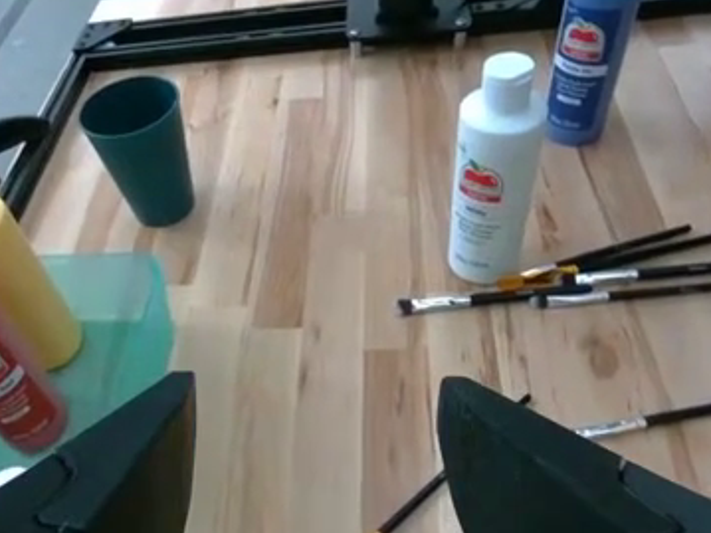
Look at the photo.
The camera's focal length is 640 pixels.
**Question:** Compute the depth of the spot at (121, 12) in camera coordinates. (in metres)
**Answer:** 0.800

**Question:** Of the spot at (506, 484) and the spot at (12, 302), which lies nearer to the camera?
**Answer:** spot at (506, 484)

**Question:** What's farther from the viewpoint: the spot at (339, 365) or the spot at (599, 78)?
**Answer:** spot at (599, 78)

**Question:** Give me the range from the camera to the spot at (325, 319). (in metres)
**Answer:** 0.467

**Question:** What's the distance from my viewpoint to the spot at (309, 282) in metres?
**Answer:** 0.491

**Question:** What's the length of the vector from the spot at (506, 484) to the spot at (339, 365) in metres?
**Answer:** 0.359

